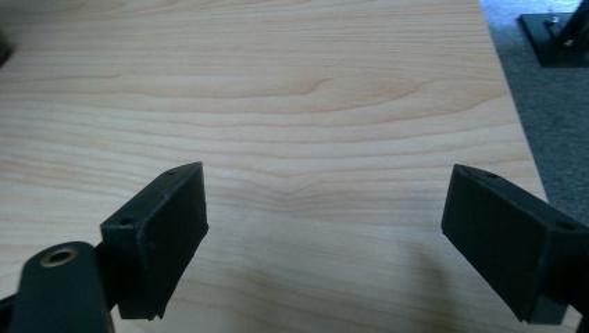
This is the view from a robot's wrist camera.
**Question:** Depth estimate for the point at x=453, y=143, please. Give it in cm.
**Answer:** About 13.4 centimetres.

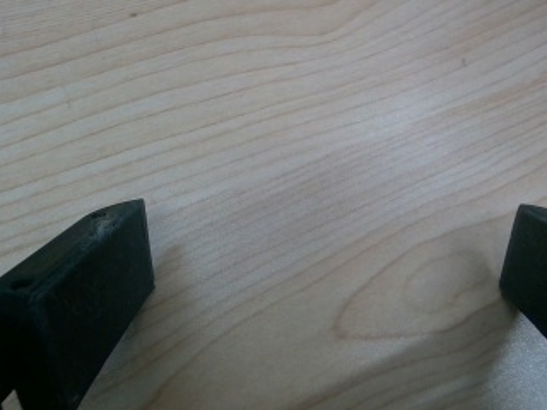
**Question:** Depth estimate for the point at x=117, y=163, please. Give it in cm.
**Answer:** About 11.5 centimetres.

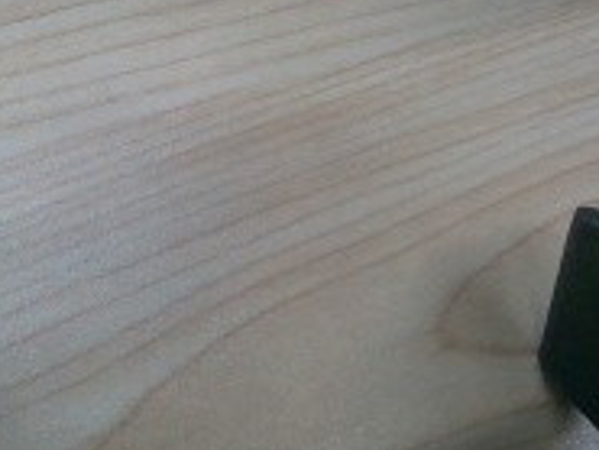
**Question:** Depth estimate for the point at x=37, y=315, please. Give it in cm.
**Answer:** About 9.5 centimetres.

